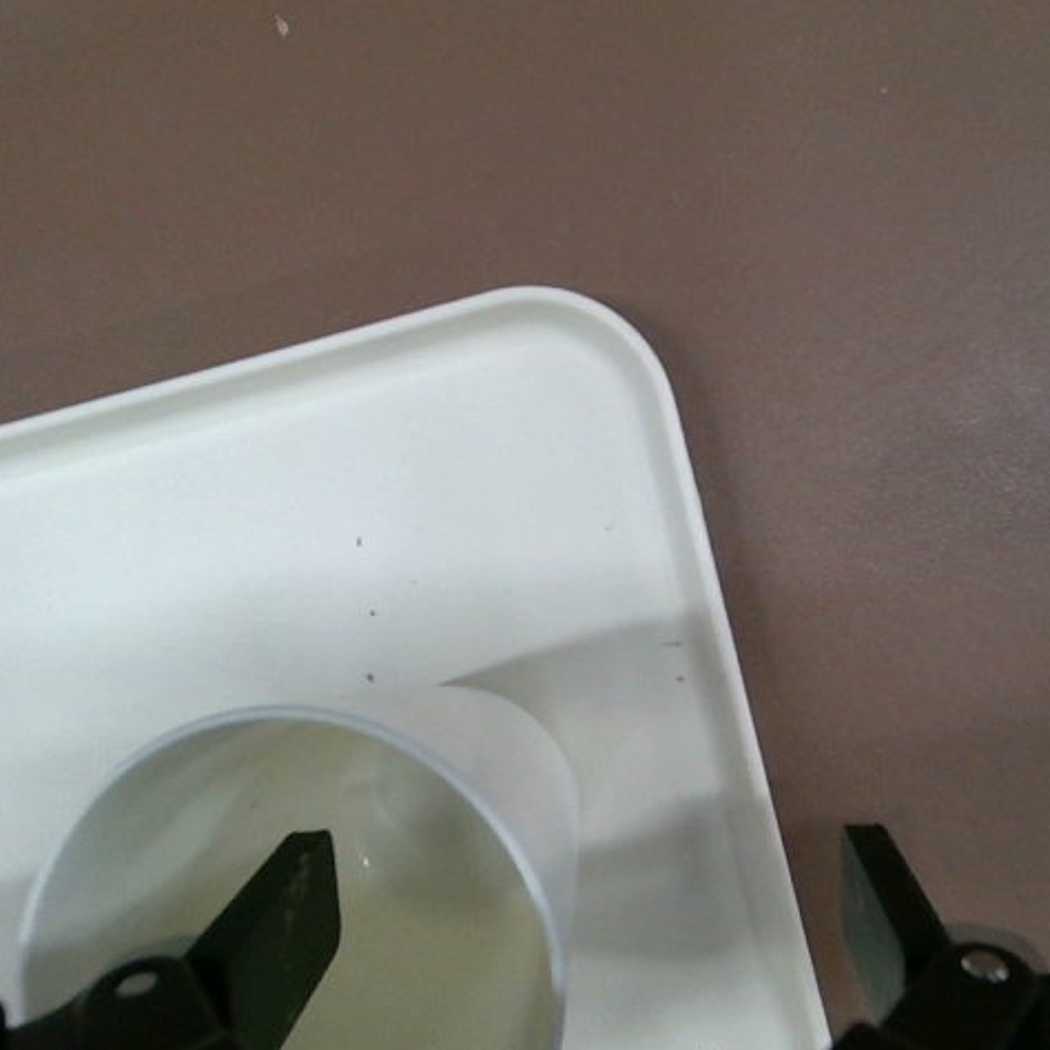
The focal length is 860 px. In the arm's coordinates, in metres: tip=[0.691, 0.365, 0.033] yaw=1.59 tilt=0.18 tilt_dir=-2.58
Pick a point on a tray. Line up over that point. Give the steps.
Tray: pixel (435, 495)
Spot straight below the gripper: (589, 842)
Gap right in the picture ≈ -0.040 m
Gap up in the picture ≈ 0.070 m
Picture right, in the arm's axes = (cos(yaw), sin(yaw)) = (cos(1.59), sin(1.59)) = (-0.019, 1.000)
Picture up, in the arm's axes = (-sin(yaw), cos(yaw)) = (-1.000, -0.019)
Move = gap right × picture right + gap up × picture up = -0.040 × (-0.019, 1.000) + 0.070 × (-1.000, -0.019) = (-0.069, -0.041) m
Target = tip + move = (0.691, 0.365) + (-0.069, -0.041) = (0.622, 0.324) m
Length of the move = √((-0.069)² + (-0.041)²) = 0.080 m
Lined up before the move (within 0.02 m)? 0.080 ≥ 0.02, so no
